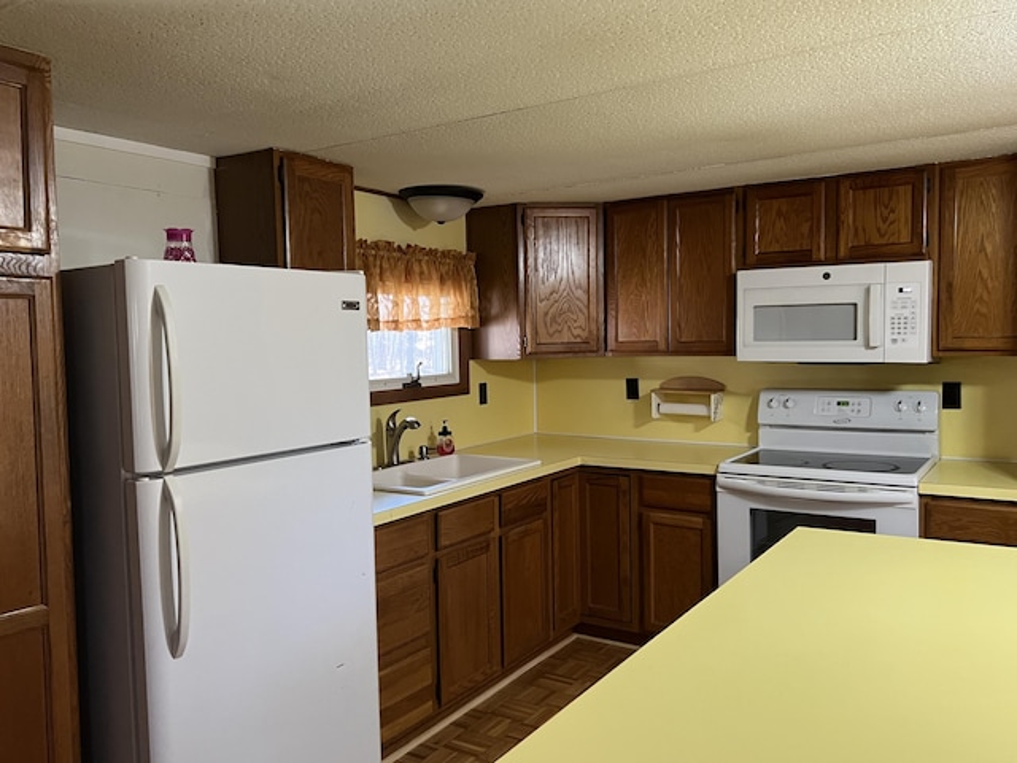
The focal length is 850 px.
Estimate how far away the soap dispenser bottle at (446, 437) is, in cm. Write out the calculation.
Opposite edges: (445, 420), (445, 455)
Physical size ~ 15.9 cm
Apparent size = 455 - 420 = 35 px
Distance = focal length * physical size / apparent size = 850 * 15.9 / 35 = 386.1 cm
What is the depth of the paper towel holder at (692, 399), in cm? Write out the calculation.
Opposite edges: (650, 395), (723, 400)
Physical size ~ 34.7 cm
Apparent size = sqrt((723 - 650)**2 + (400 - 395)**2) = 73 px
Distance = focal length * physical size / apparent size = 850 * 34.7 / 73 = 404.0 cm
